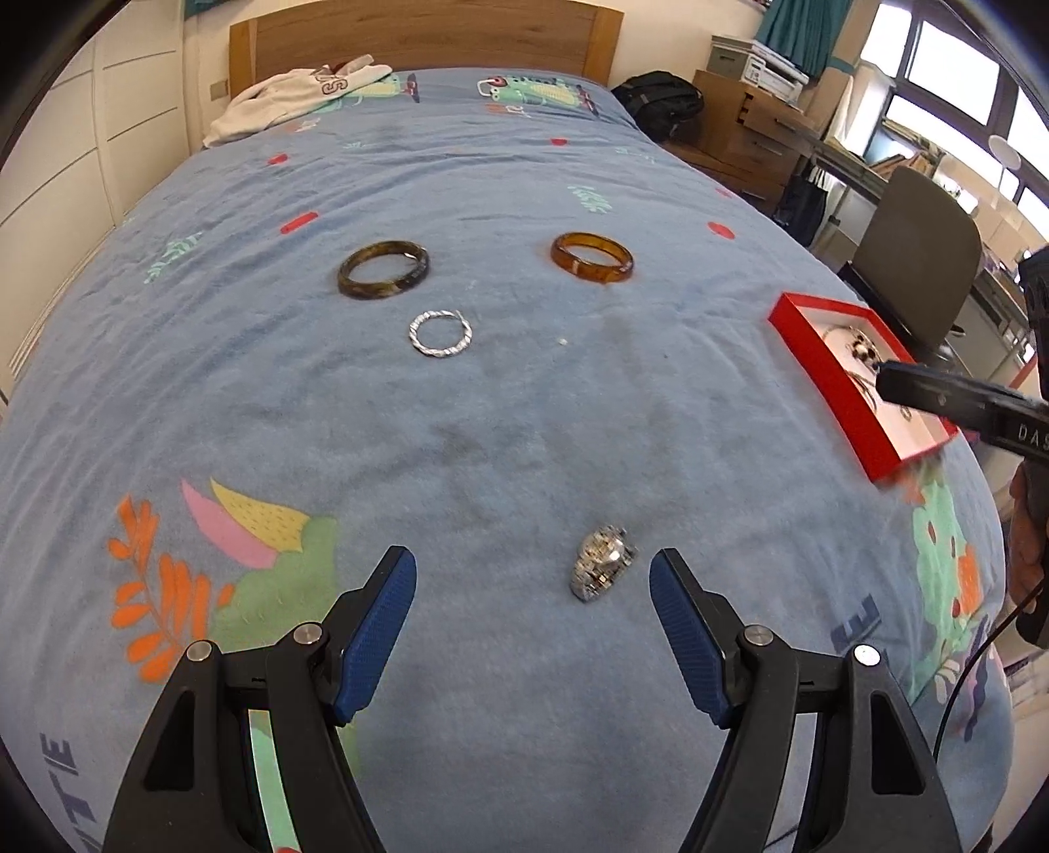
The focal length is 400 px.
[request] Say the depth of the blue bedspread at x=220, y=436. Roughly is fine.
[reply] 188 mm.
[request] Which object has the greater depth, the silver pendant at x=606, y=552 or the red box at x=795, y=309?
[reply] The red box.
[request] Quick one: is the silver pendant at x=606, y=552 under 40 mm wide? Write 1 for yes and 0 for no.
[reply] 1
